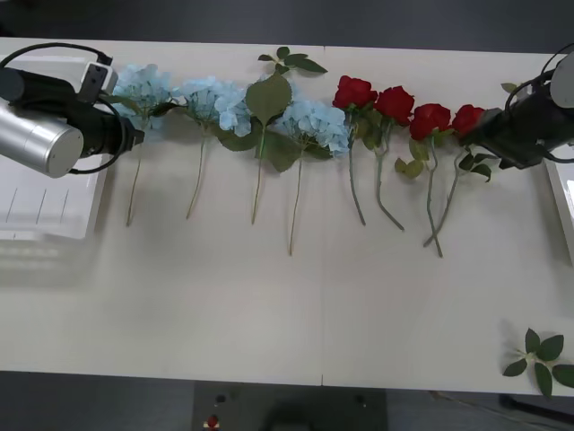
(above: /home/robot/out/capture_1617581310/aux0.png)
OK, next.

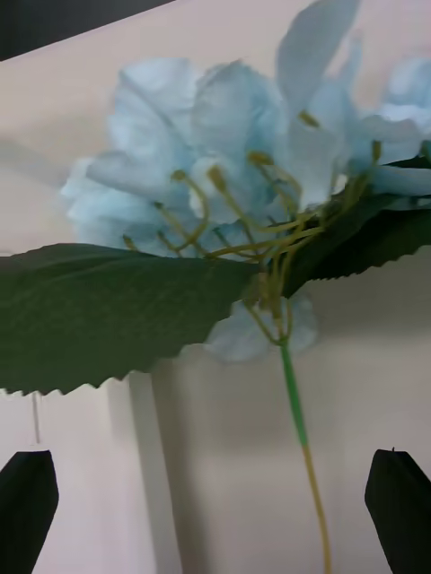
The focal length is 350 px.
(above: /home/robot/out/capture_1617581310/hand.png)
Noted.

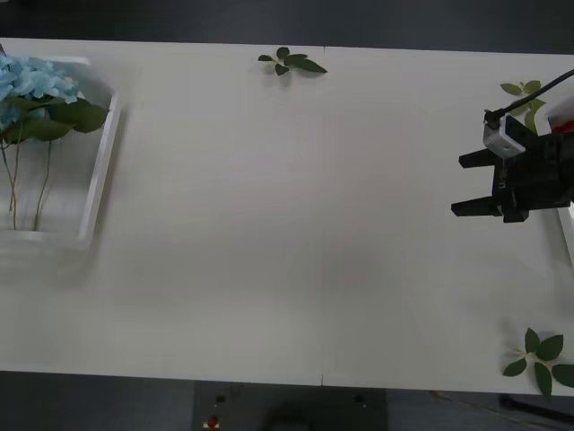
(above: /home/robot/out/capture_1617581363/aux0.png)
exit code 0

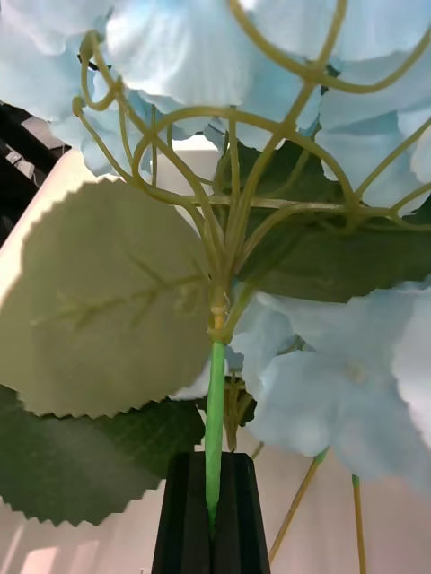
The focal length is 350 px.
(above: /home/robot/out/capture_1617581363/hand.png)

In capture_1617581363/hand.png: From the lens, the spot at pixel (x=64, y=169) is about 395 millimeters away.
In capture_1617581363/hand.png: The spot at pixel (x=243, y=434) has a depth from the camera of 228 millimeters.
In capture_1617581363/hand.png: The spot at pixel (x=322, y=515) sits 201 millimeters from the camera.
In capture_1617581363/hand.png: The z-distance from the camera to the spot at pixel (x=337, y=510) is 202 millimeters.
